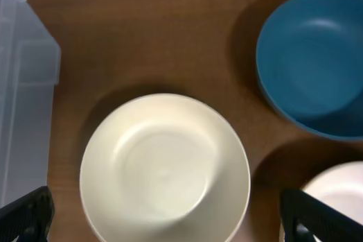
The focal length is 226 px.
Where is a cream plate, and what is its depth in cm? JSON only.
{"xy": [164, 165], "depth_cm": 31.4}
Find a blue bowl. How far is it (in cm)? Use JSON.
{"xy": [322, 62], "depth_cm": 33.2}
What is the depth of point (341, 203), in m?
0.289
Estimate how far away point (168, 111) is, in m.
0.306
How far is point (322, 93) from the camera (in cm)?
32.2
